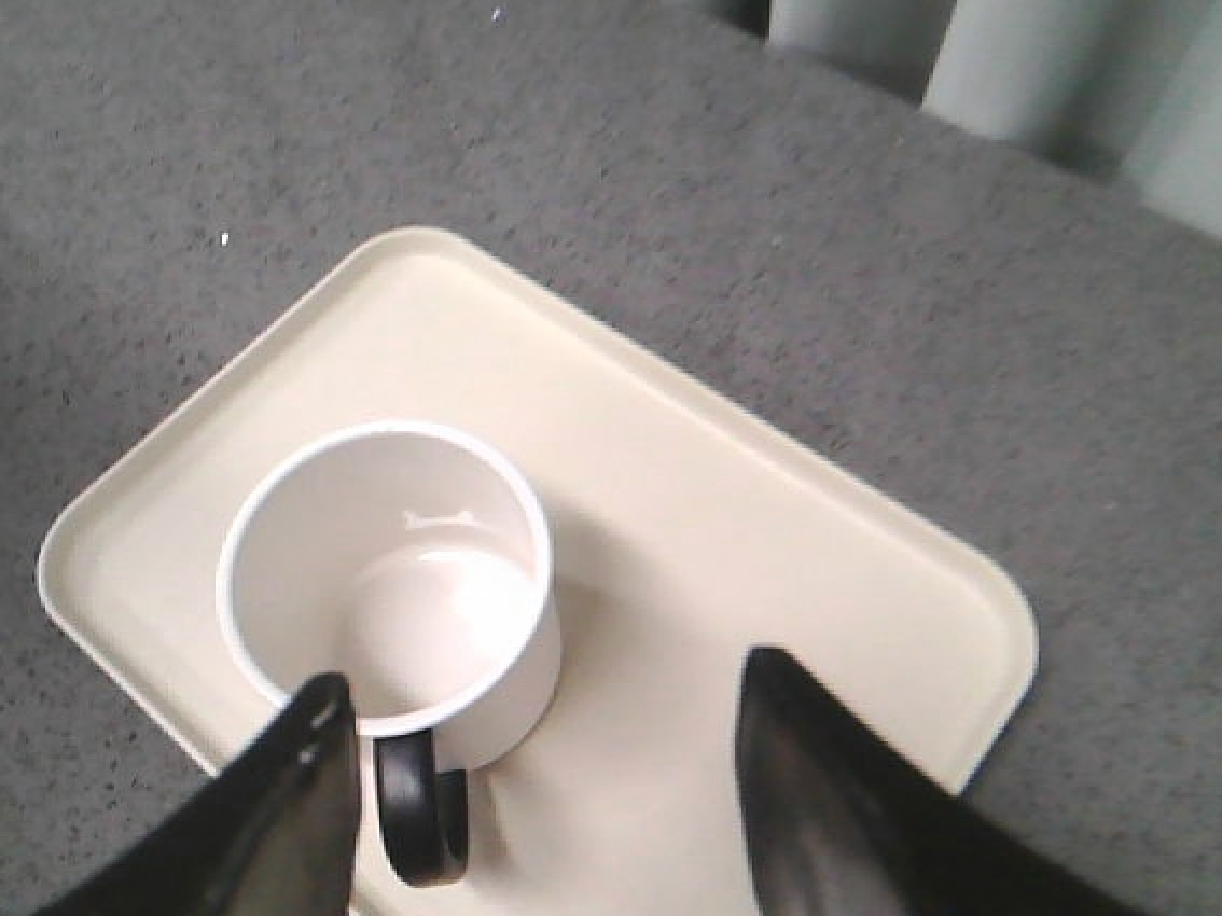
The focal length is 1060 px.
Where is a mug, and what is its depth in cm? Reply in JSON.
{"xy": [386, 561], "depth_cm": 38.8}
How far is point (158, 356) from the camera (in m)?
0.452
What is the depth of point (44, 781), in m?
0.367
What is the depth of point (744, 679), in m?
0.112
